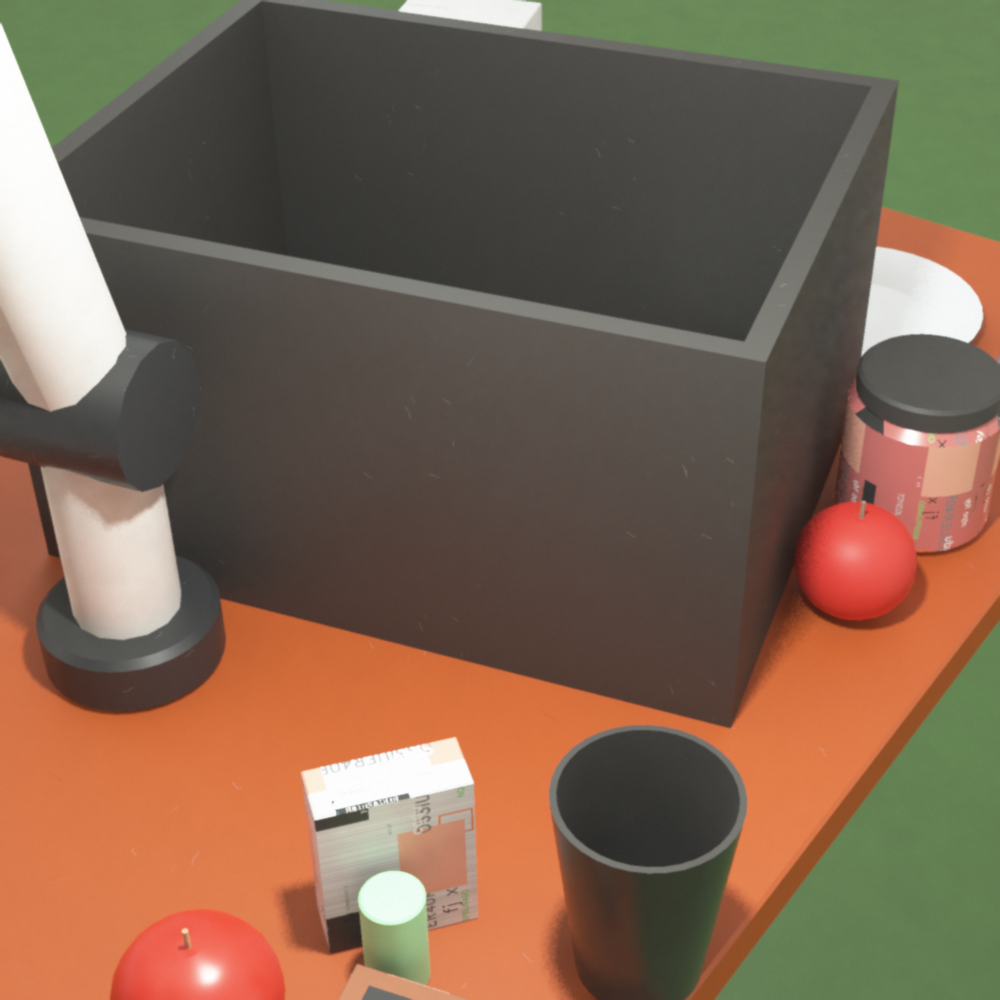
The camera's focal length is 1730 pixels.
<question>How broad is the cylinder at <395, 926>, in centimeters? Tell me briefly.</question>
<answer>About 2.8 centimeters, judging by the image.</answer>
<question>What is the real-world size of the cylinder at <395, 926> at its longest, in centimeters? Tell me briefly.</question>
<answer>Probably 4.4 centimeters.</answer>
<question>How far does the jar at <923, 436> sit from the cylinder at <395, 926>, in centimeters? Tell me briefly.</question>
<answer>Approximately 40.3 centimeters.</answer>
<question>Of the cylinder at <395, 926> and the jar at <923, 436>, which sits deeper in the scene? Tell me briefly.</question>
<answer>The jar, it's more distant.</answer>
